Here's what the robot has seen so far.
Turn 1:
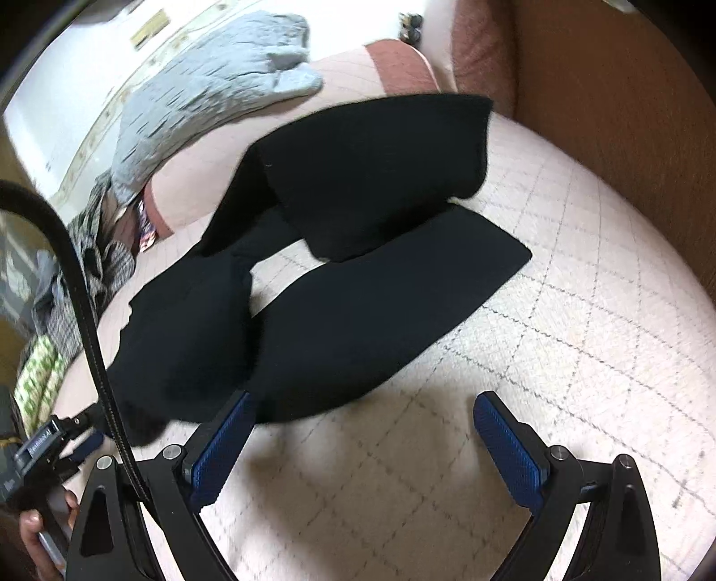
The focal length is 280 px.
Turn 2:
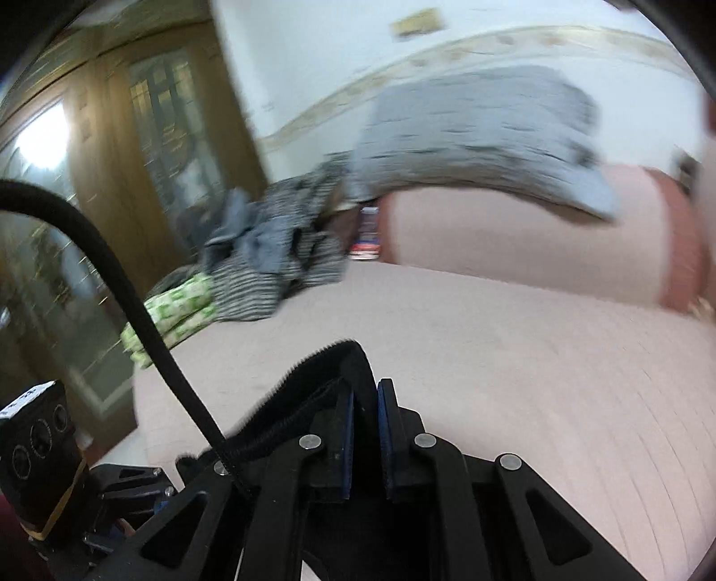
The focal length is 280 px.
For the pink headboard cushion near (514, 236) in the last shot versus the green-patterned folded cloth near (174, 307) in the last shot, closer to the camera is the pink headboard cushion.
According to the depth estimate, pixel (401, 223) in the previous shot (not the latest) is 0.191 metres from the camera.
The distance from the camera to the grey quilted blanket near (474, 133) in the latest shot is 0.413 metres.
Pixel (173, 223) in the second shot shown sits 1.066 metres from the camera.
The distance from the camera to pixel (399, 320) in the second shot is 0.444 metres.
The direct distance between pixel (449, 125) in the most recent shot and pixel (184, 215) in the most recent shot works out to 1.228 metres.
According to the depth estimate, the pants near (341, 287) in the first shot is 0.185 metres from the camera.
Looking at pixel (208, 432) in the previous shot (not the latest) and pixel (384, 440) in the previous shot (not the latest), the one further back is pixel (384, 440) in the previous shot (not the latest).
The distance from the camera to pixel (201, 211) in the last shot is 1.142 metres.
